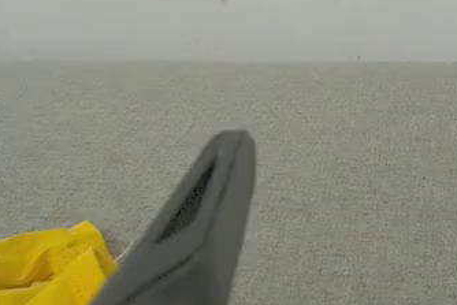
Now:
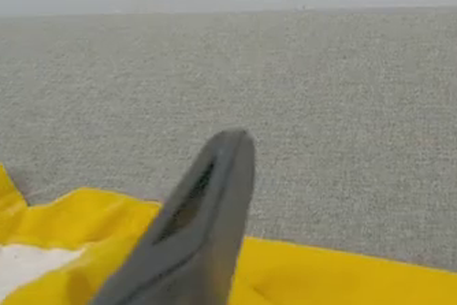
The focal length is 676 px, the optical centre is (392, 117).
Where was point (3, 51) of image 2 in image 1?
[78, 96]
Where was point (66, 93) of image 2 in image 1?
[144, 141]
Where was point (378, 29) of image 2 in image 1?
[444, 85]
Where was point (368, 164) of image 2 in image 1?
[447, 223]
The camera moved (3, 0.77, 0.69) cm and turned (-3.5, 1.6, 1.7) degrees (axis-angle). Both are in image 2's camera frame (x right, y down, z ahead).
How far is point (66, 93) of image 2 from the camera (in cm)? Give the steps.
In image 1: (144, 141)
Lens distortion: small
Without the rotation = (144, 141) rotated by (3.5, -1.6, -1.7) degrees = (123, 107)
Shift in x = 123 - 66 = 57 px
Pixels from centre = 123 - 392 = -269 px
Depth = (focal length * move right - pixels from centre * move ahead) / shift = (676 * 3 - (-269) * 0.69) / 57 = (2028 - (-185.61)) / 57 = 2213.61 / 57 = 38.8 cm
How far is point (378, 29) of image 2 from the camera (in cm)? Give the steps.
In image 1: (444, 85)
Lens distortion: small
Without the rotation = (444, 85) rotated by (3.5, -1.6, -1.7) degrees = (424, 42)
Shift in x = 424 - 378 = 46 px
Pixels from centre = 424 - 392 = 32 px
Depth = (focal length * move right - pixels from centre * move ahead) / shift = (676 * 3 - 32 * 0.69) / 46 = (2028 - 22.08) / 46 = 2005.92 / 46 = 43.6 cm
